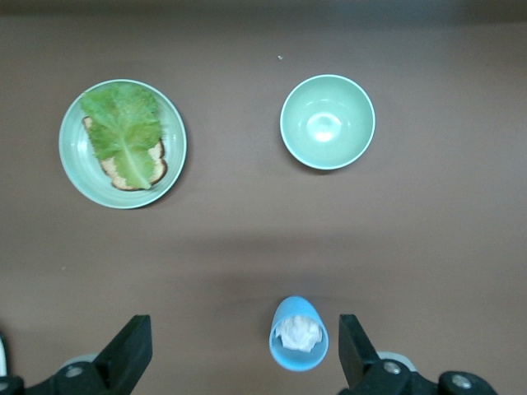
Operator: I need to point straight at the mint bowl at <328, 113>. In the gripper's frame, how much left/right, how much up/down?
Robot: right 10.5 cm, up 16.9 cm
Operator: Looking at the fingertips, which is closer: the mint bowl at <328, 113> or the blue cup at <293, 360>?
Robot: the blue cup
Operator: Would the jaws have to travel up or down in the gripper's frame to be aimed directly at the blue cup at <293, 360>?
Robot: down
